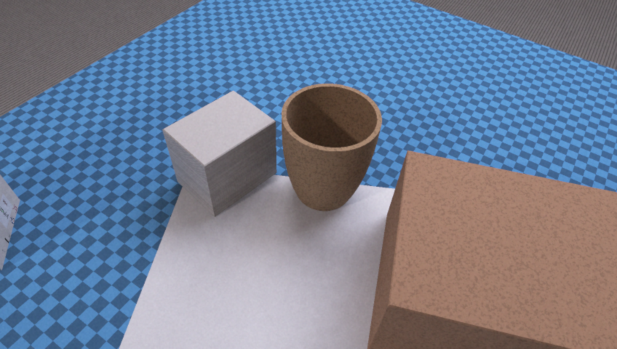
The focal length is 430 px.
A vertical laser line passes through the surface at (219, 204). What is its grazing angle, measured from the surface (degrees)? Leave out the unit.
0
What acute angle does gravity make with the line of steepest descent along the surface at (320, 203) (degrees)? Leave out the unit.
15
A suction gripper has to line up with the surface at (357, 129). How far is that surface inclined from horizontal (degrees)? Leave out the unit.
86
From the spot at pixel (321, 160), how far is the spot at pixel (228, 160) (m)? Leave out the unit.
0.075
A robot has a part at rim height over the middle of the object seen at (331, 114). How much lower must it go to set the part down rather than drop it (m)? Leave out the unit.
0.086
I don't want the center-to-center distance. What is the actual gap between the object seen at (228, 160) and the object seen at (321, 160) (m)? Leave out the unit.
0.009
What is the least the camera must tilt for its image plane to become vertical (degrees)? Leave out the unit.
49
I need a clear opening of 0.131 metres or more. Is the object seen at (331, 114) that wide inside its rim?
no
